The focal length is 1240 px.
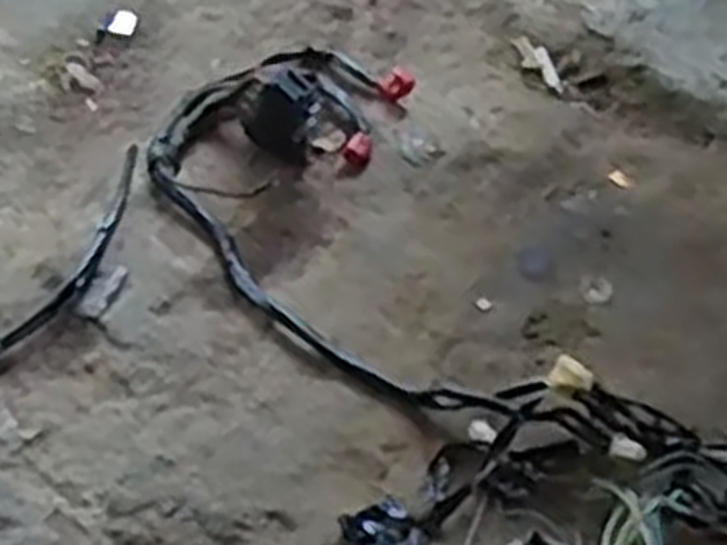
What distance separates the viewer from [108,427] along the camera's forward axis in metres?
0.913

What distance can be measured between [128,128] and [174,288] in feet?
0.656

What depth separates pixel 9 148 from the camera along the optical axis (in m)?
1.090

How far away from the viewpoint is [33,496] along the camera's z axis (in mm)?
869

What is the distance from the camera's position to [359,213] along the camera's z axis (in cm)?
106.0

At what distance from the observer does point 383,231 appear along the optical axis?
1046mm

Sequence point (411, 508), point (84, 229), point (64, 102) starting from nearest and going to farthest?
point (411, 508)
point (84, 229)
point (64, 102)

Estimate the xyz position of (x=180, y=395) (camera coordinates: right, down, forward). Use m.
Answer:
(-0.137, 0.092, 0.937)

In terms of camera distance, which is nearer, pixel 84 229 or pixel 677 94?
pixel 84 229

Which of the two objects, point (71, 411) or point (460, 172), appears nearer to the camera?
point (71, 411)

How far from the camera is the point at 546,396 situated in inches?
36.14

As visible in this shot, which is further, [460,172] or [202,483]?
[460,172]

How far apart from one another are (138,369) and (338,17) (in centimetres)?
44.1

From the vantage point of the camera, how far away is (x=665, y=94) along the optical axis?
1.172 meters

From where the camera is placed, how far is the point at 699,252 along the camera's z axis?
1.065m

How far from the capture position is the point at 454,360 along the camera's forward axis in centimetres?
97.9

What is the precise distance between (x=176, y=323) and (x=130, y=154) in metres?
0.176

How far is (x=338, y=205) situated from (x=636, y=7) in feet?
1.316

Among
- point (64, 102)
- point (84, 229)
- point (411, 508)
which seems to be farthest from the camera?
point (64, 102)

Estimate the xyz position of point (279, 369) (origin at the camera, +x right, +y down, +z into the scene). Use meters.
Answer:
(-0.065, 0.074, 0.963)

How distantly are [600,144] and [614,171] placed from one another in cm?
3.4

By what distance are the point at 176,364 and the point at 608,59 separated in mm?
529

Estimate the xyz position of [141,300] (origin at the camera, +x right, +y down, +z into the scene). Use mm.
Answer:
(-175, 22, 979)
